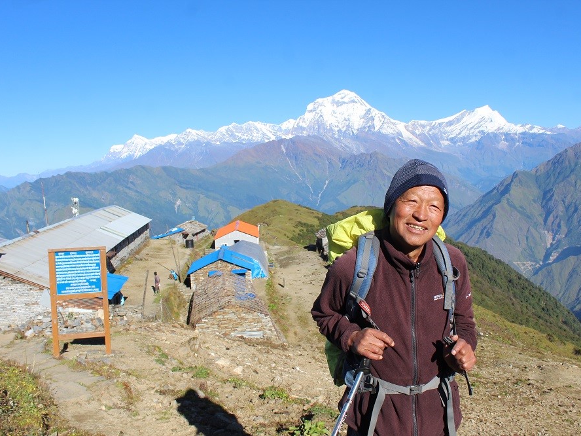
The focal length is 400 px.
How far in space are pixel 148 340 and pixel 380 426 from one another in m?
11.1

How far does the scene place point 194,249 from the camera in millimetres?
45024

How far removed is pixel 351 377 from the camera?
9.58ft

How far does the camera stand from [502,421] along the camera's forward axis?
9499 mm

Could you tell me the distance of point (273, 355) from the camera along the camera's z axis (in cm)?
1366

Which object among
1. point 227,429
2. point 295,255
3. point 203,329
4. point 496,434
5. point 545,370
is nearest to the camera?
point 227,429

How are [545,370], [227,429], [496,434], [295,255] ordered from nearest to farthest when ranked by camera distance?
[227,429] < [496,434] < [545,370] < [295,255]

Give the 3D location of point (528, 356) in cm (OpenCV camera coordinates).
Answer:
(940, 546, 1527)

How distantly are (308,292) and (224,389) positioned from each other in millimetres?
18945

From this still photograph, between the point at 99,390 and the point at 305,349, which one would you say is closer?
the point at 99,390

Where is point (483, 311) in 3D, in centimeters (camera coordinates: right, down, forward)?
(1286, 626, 2588)

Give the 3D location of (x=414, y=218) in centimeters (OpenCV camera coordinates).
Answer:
(84, 0, 264)

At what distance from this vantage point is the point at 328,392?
10.4 meters

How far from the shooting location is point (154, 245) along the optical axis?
46.5 m

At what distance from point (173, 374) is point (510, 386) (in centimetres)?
1015

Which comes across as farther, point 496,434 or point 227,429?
point 496,434

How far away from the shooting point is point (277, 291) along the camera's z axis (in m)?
27.6

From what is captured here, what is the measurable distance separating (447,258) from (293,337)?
57.1 ft

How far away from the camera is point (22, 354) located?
10875mm

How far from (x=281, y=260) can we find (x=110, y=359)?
31368 millimetres

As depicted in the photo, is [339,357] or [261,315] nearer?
[339,357]

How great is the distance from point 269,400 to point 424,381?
6.55 metres

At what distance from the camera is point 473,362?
278cm
